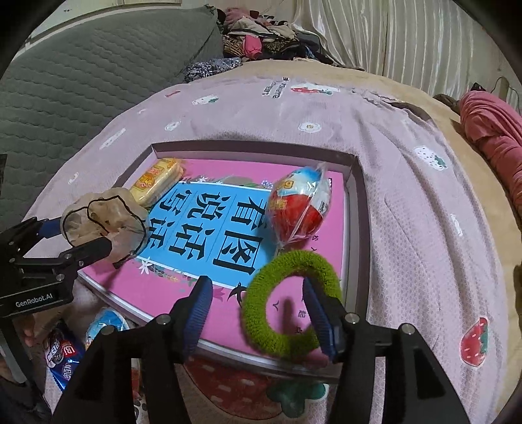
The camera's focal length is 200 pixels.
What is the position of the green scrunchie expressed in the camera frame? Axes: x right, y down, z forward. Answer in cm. 2.5, 5.6, 14.8
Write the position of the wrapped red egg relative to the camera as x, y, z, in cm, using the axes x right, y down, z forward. 2.9, -1.4, 14.4
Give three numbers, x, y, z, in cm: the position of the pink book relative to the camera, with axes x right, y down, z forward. -3.0, 0.0, 19.5
